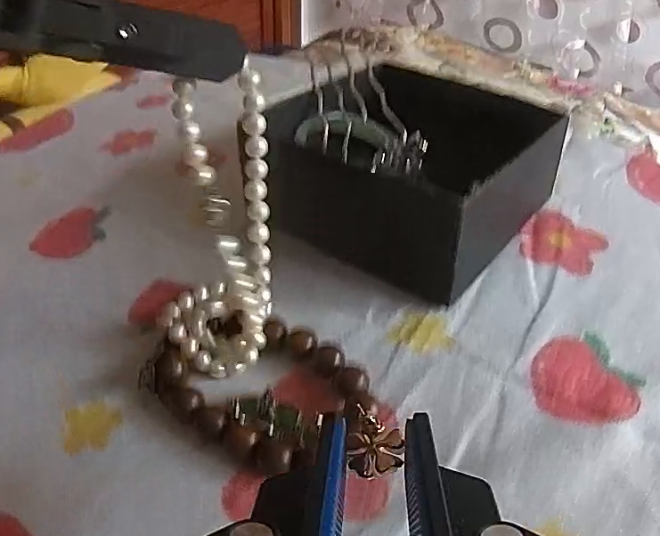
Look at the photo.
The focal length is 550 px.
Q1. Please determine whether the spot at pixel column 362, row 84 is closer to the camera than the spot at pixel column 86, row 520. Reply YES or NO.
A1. NO

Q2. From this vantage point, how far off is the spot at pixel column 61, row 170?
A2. approx. 14.0 inches

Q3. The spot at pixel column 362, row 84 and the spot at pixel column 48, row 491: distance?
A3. approx. 10.9 inches

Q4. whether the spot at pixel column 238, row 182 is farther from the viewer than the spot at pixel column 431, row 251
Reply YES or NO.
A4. YES

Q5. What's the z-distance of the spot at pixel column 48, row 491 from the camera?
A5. approx. 6.6 inches

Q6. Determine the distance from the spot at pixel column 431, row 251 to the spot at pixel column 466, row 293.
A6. approx. 1.4 inches

